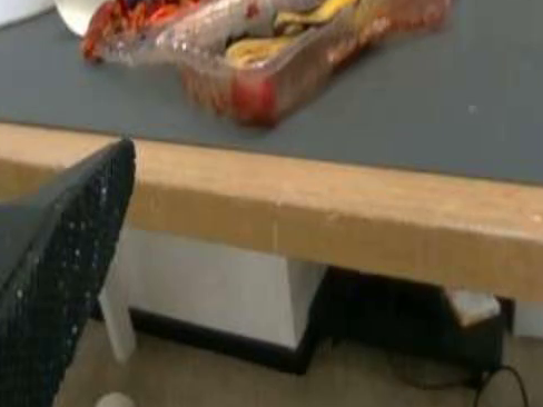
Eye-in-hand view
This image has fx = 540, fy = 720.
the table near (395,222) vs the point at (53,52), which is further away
point at (53,52)
